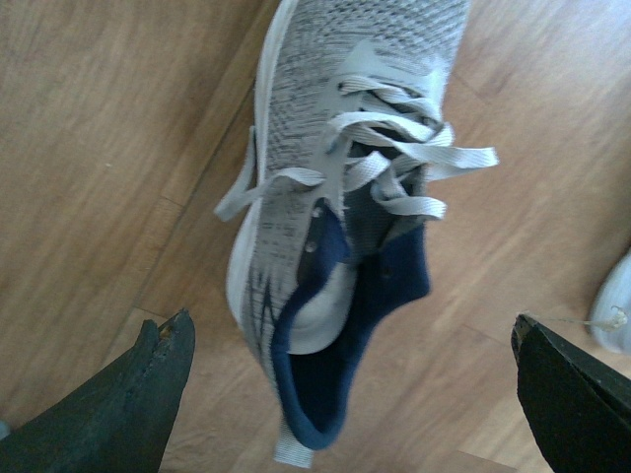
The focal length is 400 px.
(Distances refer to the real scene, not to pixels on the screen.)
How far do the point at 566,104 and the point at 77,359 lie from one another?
39.2 centimetres

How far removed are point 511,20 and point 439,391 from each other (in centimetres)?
30.4

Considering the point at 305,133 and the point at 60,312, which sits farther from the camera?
the point at 60,312

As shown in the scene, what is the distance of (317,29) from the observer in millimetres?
181

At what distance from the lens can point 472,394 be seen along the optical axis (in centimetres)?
37.7

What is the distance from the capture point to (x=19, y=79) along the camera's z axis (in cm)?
20.4

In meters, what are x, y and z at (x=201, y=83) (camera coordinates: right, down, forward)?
(-0.065, -0.091, 0.225)

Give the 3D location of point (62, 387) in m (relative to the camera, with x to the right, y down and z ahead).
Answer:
(-0.181, 0.104, 0.279)

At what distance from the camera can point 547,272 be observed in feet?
1.11

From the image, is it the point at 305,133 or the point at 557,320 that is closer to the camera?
the point at 305,133

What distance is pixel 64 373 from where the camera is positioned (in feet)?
0.90

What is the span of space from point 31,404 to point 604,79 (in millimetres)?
472

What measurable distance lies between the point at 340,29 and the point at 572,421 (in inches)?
6.54

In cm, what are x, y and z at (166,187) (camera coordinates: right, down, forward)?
(-9.3, -3.4, 24.5)

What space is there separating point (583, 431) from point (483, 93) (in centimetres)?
24.1

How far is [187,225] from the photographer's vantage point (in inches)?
10.03

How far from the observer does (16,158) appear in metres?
0.22

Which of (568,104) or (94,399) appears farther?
(568,104)

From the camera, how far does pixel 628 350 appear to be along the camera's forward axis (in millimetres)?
382

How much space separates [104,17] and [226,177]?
0.10 m

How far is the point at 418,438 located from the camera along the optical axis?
38.3 cm

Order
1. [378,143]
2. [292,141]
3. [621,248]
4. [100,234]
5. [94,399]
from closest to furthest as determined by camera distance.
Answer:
[94,399], [378,143], [292,141], [100,234], [621,248]

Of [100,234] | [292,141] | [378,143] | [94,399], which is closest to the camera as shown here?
[94,399]
